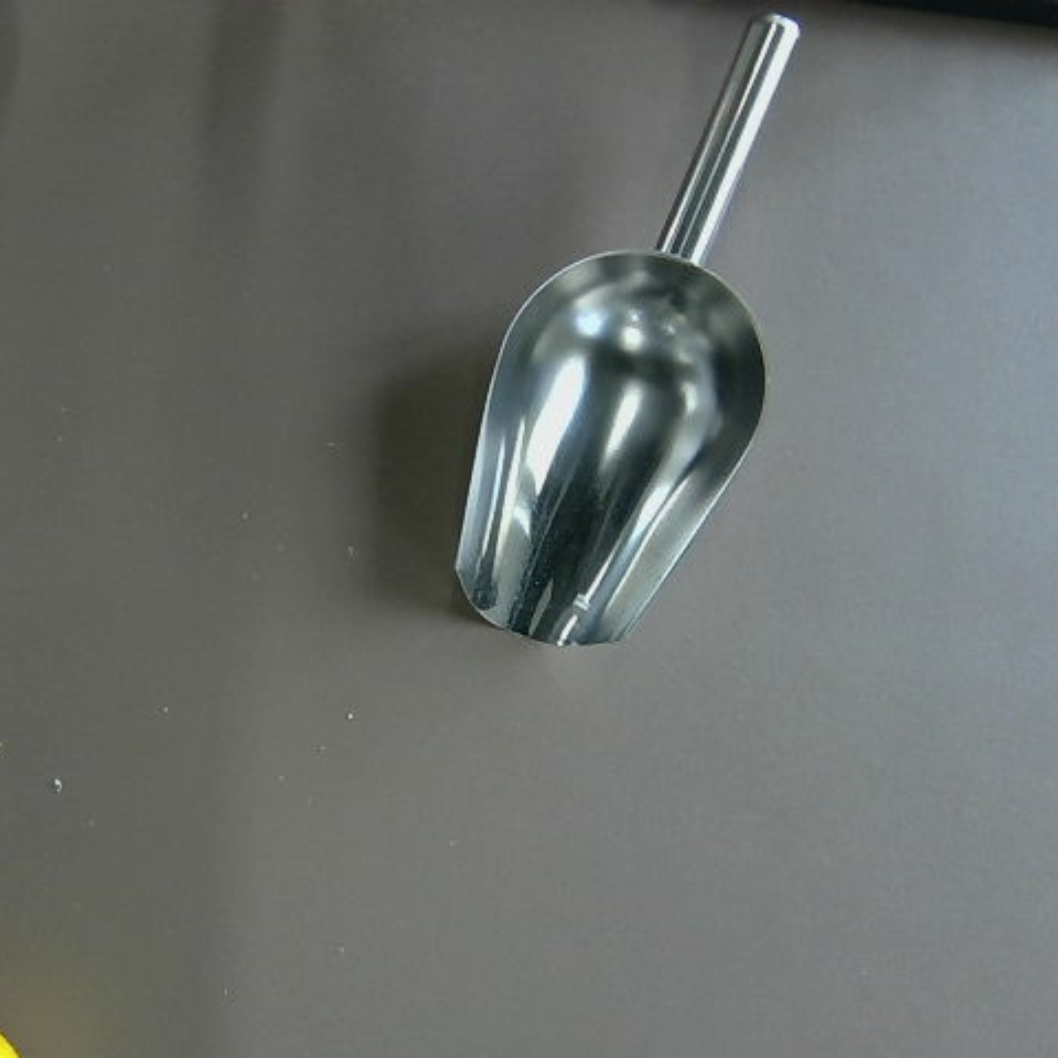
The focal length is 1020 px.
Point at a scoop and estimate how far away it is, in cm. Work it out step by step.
Location: (622, 413)
Edges: (534, 293), (761, 356)
Size in pixels = √((761 − 534)² + (356 − 293)²) = 236 px
Actual size ≈ 8.5 cm
Depth = focal length × actual size ÷ size in pixels = 1020 × 8.5 ÷ 236 = 36.7 cm
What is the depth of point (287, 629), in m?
0.40
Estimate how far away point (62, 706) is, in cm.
39.1
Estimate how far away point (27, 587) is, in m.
0.40
